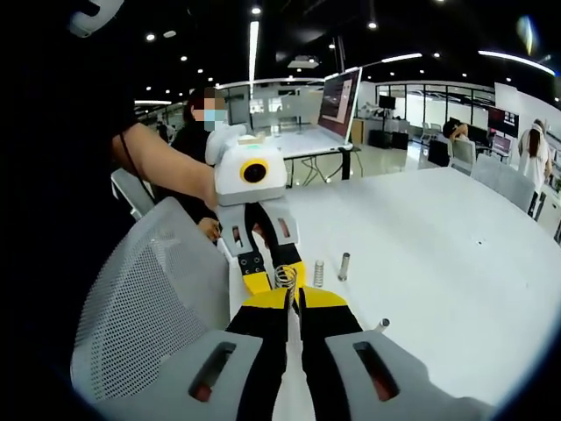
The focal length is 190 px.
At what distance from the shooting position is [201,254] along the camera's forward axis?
289mm

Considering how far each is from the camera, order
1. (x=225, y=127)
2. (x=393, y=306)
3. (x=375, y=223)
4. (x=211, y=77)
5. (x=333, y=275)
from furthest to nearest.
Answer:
(x=211, y=77) > (x=375, y=223) > (x=333, y=275) > (x=393, y=306) > (x=225, y=127)

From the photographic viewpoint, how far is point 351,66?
14.074 feet

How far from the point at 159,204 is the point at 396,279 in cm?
41.5

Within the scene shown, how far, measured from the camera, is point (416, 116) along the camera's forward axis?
431.1cm

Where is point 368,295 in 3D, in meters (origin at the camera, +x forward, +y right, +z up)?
(0.255, 0.128, -0.142)

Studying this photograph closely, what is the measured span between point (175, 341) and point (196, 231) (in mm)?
197

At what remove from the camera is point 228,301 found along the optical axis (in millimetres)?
283

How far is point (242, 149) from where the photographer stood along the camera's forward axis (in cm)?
16.4

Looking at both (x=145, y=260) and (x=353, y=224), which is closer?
(x=145, y=260)

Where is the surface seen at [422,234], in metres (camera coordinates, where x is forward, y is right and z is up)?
(0.362, 0.322, -0.067)

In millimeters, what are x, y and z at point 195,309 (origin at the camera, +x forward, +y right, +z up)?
(213, -135, -147)

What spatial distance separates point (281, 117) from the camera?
5.08m

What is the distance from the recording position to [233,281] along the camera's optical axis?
304 millimetres

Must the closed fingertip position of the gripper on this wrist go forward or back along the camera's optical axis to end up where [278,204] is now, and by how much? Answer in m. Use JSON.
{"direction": "forward", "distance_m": 0.081}

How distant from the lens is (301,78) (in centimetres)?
481.0

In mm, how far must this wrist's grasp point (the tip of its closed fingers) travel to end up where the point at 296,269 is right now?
42

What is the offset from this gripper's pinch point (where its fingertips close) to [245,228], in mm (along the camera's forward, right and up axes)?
(62, -48, 39)

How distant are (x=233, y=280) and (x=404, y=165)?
159.66 inches

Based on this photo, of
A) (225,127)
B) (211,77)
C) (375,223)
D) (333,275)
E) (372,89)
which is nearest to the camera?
(225,127)

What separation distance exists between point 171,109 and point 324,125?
5.79 meters

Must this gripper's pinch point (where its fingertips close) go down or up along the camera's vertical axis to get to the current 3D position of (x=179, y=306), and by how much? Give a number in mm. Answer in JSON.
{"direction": "down", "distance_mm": 73}

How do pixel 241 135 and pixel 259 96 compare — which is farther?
pixel 259 96

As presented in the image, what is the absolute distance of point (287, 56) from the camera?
400.9cm

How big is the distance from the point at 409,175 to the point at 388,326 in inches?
27.80

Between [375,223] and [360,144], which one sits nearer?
[375,223]

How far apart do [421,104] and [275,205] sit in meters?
6.47
